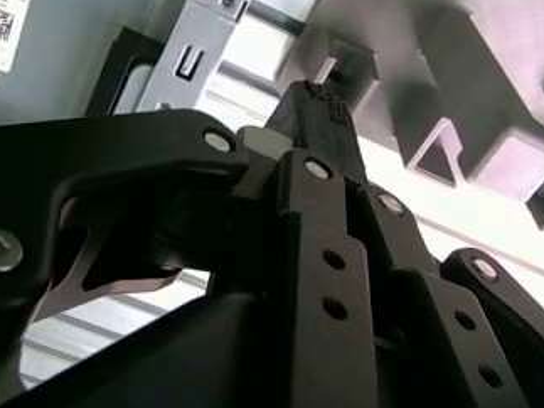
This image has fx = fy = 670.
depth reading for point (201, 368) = 8 cm
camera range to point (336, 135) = 15 cm
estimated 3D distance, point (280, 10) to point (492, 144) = 17 cm
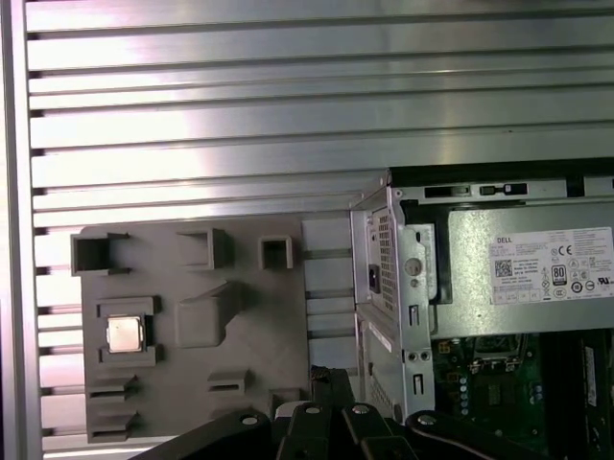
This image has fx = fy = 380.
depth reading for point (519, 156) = 39 cm
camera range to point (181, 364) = 37 cm
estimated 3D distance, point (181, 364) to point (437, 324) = 26 cm
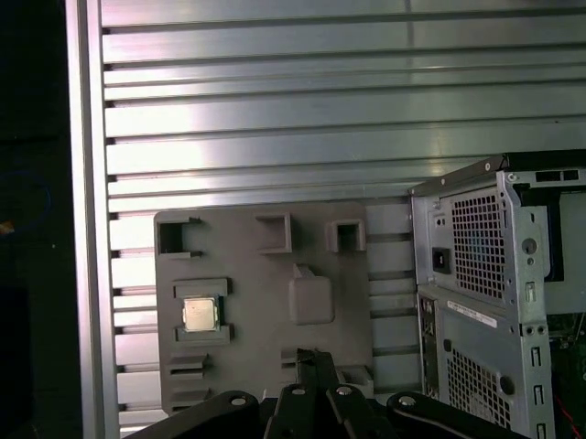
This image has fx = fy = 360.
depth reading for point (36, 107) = 123 cm
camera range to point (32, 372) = 121 cm
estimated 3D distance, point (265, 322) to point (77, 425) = 123 cm
